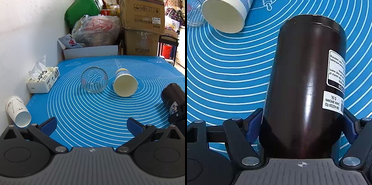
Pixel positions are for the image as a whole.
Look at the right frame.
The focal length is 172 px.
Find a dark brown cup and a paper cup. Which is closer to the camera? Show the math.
Dark brown cup: at (306, 85), depth ≈ 10.7 cm
Paper cup: at (232, 3), depth ≈ 20.1 cm
Comparison: 10.7 < 20.1
Closer to the camera: dark brown cup
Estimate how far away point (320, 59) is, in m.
0.115
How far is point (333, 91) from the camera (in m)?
0.111
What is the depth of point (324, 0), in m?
0.243
